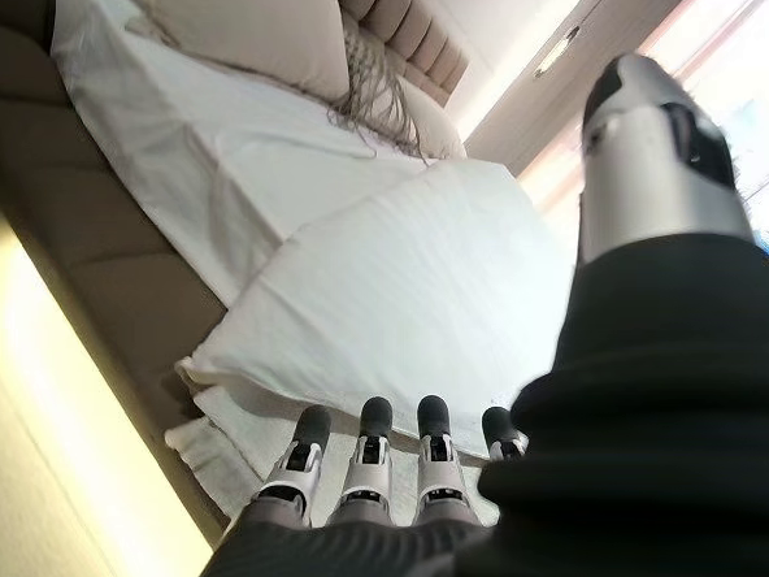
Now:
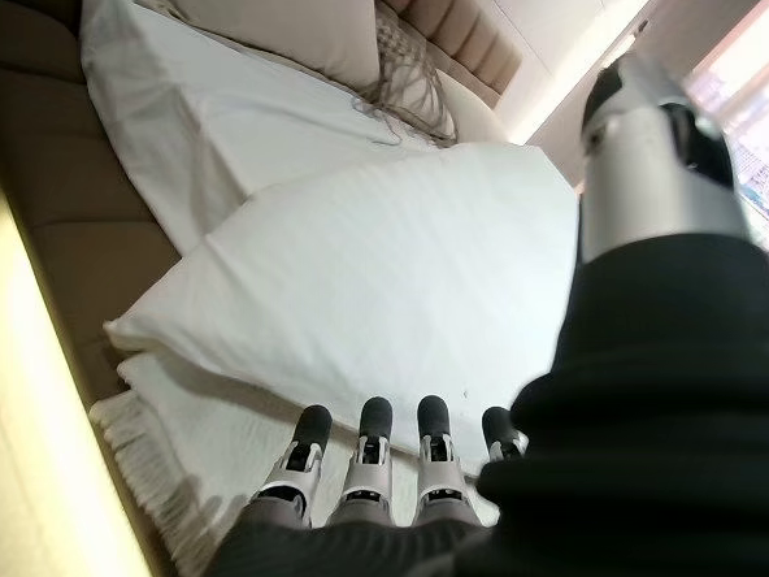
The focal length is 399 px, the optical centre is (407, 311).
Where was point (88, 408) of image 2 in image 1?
[159, 436]
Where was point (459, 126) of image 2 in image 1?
[420, 131]
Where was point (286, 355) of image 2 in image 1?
[353, 381]
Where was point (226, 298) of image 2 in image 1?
[294, 335]
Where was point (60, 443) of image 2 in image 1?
[110, 469]
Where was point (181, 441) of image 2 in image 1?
[260, 458]
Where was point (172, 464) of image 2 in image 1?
[250, 478]
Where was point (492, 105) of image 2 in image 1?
[443, 105]
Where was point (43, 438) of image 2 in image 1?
[91, 466]
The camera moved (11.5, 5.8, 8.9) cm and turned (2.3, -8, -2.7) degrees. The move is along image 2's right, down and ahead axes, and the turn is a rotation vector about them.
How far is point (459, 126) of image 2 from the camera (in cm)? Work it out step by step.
Match in image 1: (420, 131)
Lens distortion: small
With the camera's turn undone = (420, 131) rotated by (-2.3, 8, 2.7) degrees = (484, 149)
Shift in x = 484 − 459 = 25 px
Pixels from centre = 484 − 407 = 77 px
Depth = (focal length × move right − pixels from centre × move ahead) / shift = (399 × 11.5 − 77 × 8.9) / 25 = (4588.5 − 685.3) / 25 = 3903.2 / 25 = 156.1 cm
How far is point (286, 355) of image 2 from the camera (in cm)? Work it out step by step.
Match in image 1: (353, 381)
Lens distortion: small
With the camera's turn undone = (353, 381) rotated by (-2.3, 8, 2.7) degrees = (405, 396)
Shift in x = 405 − 286 = 119 px
Pixels from centre = 405 − 407 = -2 px
Depth = (focal length × move right − pixels from centre × move ahead) / shift = (399 × 11.5 − (-2) × 8.9) / 119 = (4588.5 − (-17.8)) / 119 = 4606.3 / 119 = 38.7 cm
